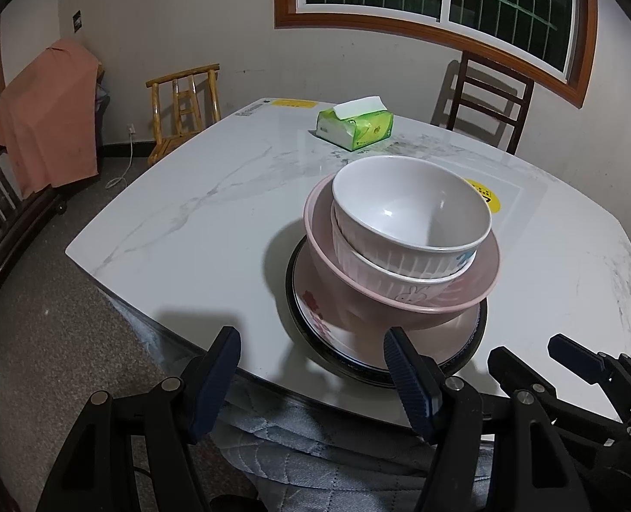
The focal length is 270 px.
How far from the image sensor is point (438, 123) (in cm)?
106.1

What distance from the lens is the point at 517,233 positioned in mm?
335

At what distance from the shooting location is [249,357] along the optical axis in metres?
0.21

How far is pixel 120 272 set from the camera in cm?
27.0

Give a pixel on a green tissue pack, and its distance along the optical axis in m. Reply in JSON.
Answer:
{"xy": [356, 127], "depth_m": 0.433}

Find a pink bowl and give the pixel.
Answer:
(464, 297)

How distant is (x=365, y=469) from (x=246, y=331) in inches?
6.71

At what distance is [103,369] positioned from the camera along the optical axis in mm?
686

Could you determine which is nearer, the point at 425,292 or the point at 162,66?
the point at 425,292

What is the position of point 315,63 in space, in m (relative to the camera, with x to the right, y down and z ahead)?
(0.003, -0.914, 1.018)

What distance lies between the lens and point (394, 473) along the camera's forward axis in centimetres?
16.9

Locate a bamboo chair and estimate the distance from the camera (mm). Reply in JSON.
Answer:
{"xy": [184, 107], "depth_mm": 1219}

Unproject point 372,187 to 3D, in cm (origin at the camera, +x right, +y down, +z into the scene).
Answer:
(4.6, -5.6, 20.9)

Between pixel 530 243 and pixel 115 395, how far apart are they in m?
1.19

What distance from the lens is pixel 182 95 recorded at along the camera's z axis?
1.08 m

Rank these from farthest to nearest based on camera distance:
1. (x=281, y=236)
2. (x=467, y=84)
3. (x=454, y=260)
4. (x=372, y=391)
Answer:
(x=467, y=84) → (x=281, y=236) → (x=372, y=391) → (x=454, y=260)

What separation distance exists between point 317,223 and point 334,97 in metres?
1.20

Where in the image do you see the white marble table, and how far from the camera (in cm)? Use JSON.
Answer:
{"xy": [210, 211], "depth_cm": 34.5}

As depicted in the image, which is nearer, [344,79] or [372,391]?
[372,391]

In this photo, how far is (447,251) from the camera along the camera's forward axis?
0.13 m

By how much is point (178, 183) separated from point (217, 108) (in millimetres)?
1012
